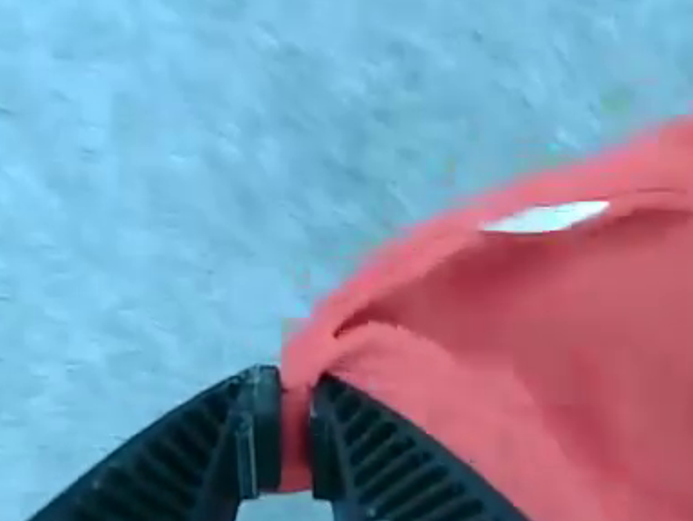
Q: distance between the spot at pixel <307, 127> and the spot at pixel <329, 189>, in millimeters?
16 millimeters.
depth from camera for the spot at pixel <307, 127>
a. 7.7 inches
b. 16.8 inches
a. 7.7 inches
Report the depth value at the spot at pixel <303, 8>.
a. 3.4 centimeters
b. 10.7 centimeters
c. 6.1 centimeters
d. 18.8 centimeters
d. 18.8 centimeters
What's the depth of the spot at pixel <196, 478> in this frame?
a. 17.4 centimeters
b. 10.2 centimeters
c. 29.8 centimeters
b. 10.2 centimeters
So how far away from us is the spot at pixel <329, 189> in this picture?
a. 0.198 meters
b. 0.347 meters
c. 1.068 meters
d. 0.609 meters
a. 0.198 meters
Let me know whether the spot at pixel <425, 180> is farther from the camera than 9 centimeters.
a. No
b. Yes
b. Yes
